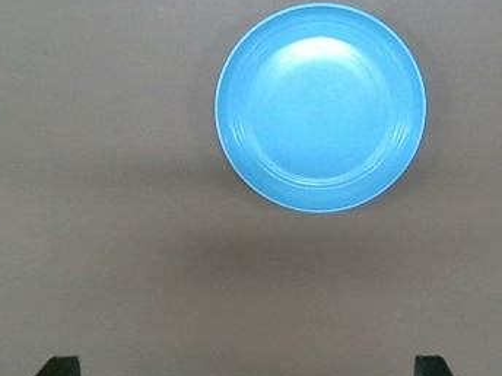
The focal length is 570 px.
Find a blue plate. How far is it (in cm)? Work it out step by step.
Pixel: (320, 96)
Edge pixels: (246, 182), (395, 33)
Size in pixels = sqrt((395 - 246)^2 + (182 - 33)^2) = 211 px
Real size: about 19.7 cm
Depth = focal length * real size / size in pixels = 570 * 19.7 / 211 = 53.2 cm
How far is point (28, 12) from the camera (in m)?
0.539
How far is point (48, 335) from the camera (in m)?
0.602
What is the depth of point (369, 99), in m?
0.546
